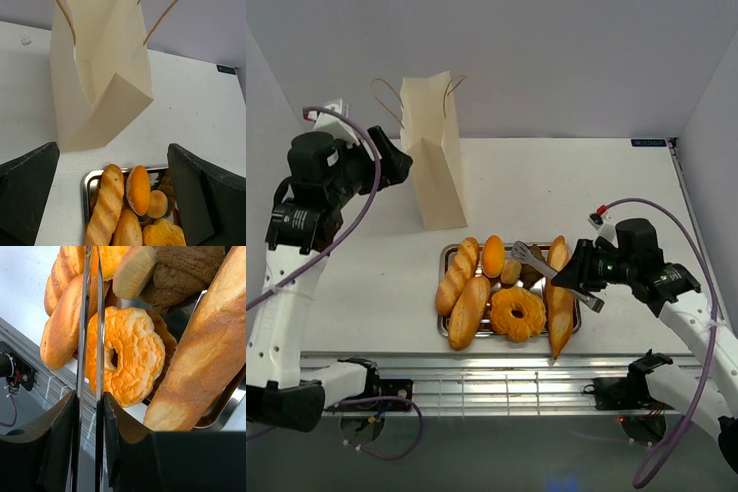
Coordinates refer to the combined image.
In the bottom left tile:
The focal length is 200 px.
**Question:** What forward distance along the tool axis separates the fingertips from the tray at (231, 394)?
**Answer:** 4.0 centimetres.

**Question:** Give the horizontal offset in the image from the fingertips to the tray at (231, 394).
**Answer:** Right 15.5 centimetres.

